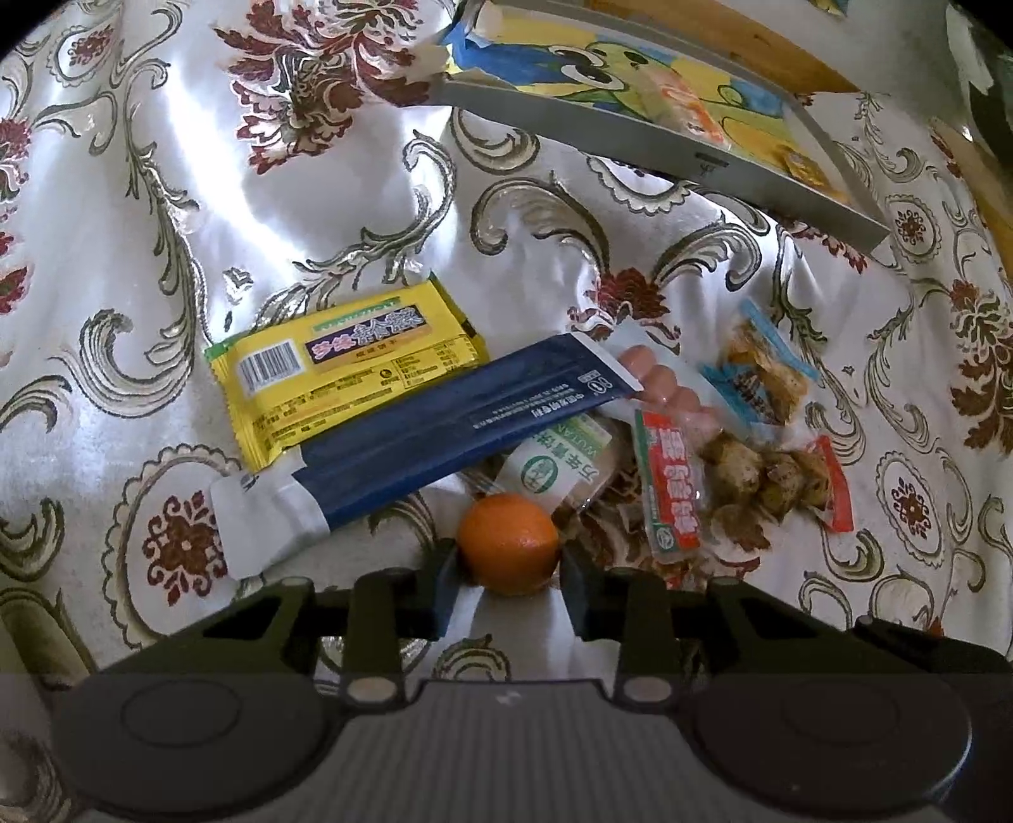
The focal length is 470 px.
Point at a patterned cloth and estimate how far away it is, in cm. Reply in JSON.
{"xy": [254, 190], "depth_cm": 17.5}
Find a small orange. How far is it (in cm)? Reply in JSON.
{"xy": [508, 542], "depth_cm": 13.9}
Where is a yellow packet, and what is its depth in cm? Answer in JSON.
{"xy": [342, 371], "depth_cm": 17.1}
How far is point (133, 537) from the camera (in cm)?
12.1
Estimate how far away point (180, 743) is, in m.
0.039
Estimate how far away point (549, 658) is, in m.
0.152
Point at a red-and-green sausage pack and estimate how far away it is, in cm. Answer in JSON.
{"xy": [670, 483], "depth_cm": 18.3}
